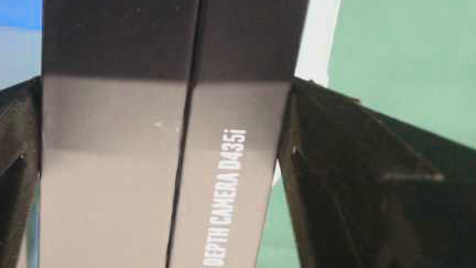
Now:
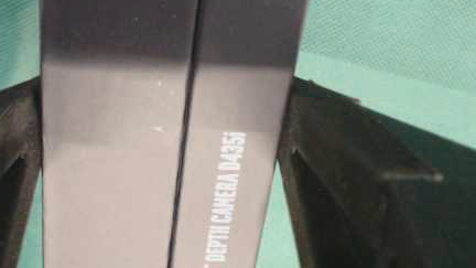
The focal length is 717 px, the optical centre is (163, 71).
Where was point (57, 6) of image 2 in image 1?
moved
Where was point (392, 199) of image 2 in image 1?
on the gripper
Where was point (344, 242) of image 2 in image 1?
on the gripper
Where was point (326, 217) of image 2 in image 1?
on the gripper
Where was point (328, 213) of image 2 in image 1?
on the gripper
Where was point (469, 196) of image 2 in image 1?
on the gripper
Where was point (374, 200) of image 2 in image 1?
on the gripper
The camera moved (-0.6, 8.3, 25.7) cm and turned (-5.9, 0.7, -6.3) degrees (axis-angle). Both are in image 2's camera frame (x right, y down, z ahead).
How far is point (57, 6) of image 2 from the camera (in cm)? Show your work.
Same point in image 1: it moved, so can't triangulate
Depth by eye ≈ 12.6 cm
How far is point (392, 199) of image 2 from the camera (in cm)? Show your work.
Same point in image 1: it moves with the camera, so can't triangulate
Depth by eye ≈ 9.1 cm
